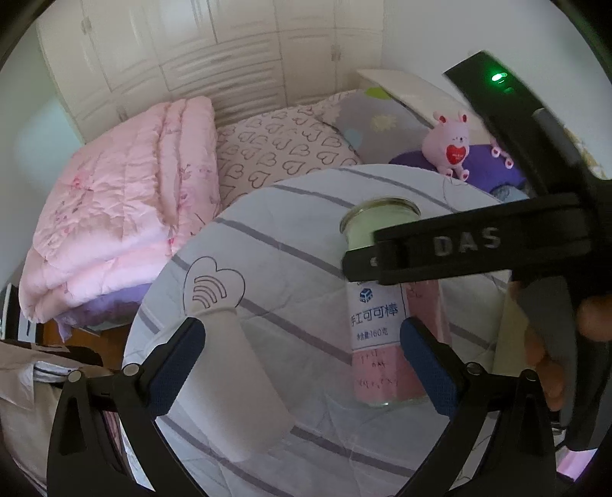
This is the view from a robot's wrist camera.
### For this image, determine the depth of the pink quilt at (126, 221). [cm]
about 50.0 cm

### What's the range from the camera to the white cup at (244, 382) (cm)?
about 11.5 cm

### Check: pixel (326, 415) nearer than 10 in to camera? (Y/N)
Y

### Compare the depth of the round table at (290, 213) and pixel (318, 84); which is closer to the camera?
the round table at (290, 213)

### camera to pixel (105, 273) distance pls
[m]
about 0.508 m

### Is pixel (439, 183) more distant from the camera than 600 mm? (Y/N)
N

